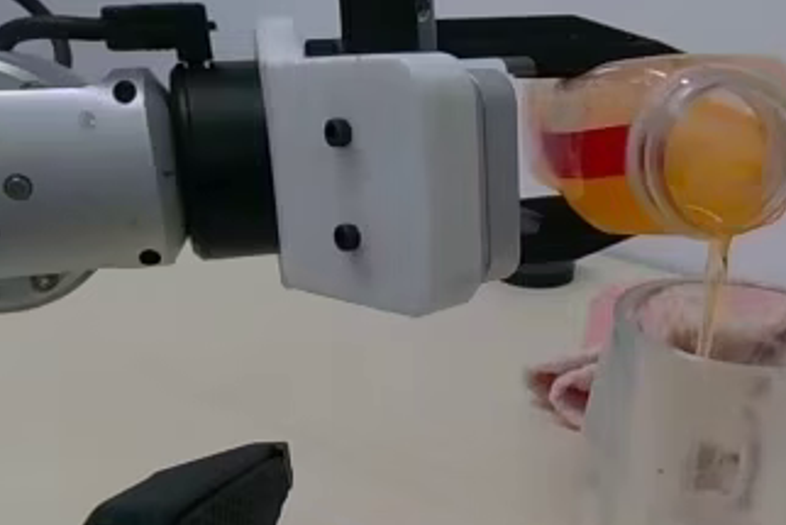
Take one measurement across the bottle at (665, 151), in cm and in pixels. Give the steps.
Real span ~ 4.0 cm
Endpoints: (665, 57), (665, 233)
Span in the image = 233 - 57 = 176 px
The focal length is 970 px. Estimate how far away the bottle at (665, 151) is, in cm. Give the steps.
Distance from the camera = focal length * real span / span in the image = 970 * 4.0 / 176 = 22.0 cm
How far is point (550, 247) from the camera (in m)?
0.235
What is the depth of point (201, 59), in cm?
22.2
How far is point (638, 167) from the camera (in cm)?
20.8
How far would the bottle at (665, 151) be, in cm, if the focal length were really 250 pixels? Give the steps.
Distance from the camera = focal length * real span / span in the image = 250 * 4.0 / 176 = 5.7 cm
